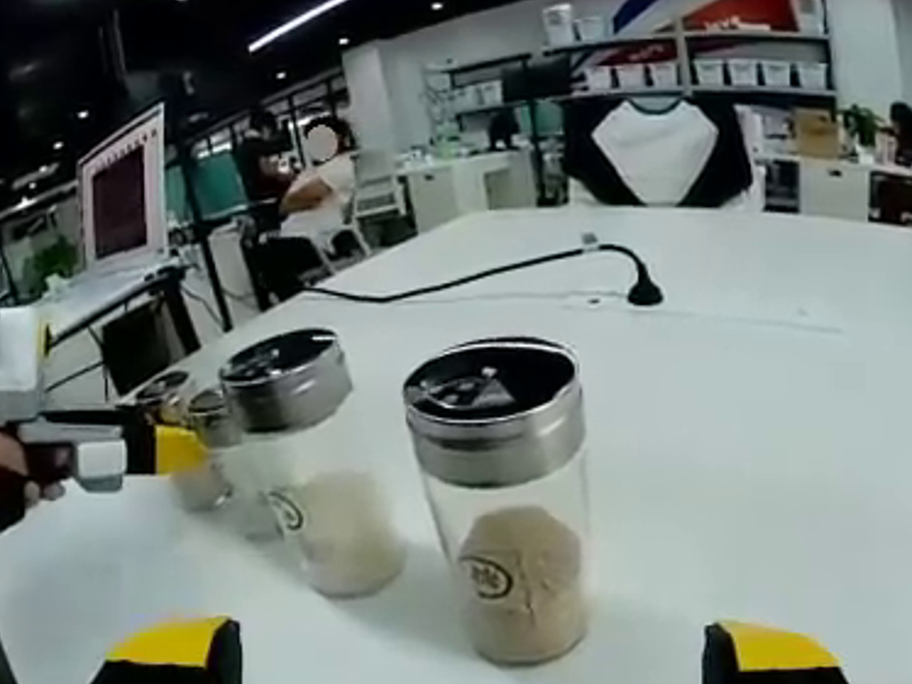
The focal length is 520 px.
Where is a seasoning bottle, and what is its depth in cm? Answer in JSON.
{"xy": [495, 411], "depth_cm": 13.9}
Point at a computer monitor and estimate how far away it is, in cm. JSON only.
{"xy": [121, 172], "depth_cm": 63.3}
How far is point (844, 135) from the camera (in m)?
1.946
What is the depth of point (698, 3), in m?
3.496
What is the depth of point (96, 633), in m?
0.219
